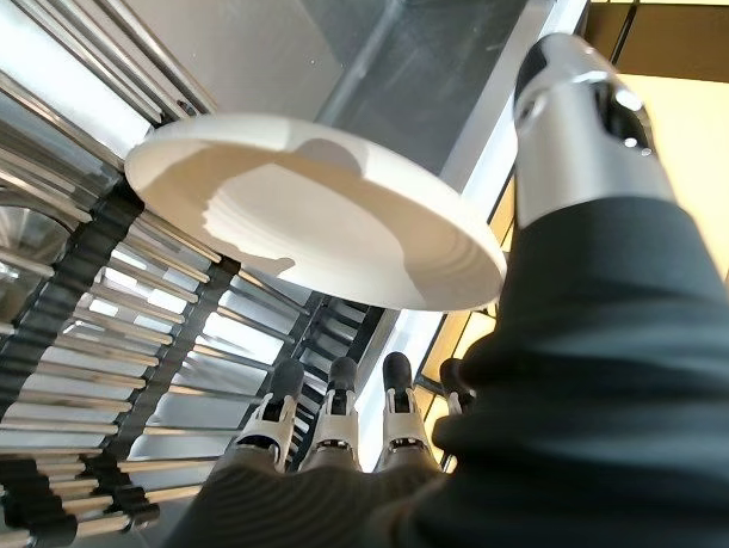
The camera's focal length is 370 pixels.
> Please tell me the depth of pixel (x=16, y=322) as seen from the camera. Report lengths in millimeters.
Approximately 189 millimeters
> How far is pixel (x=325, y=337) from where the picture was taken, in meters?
Approximately 0.343 meters
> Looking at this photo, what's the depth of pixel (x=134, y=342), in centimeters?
Approximately 23.9 centimeters
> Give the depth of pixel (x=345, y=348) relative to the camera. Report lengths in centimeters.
Approximately 33.4 centimeters
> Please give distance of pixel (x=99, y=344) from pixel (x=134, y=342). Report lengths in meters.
Approximately 0.020 meters
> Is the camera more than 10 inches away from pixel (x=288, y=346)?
Yes
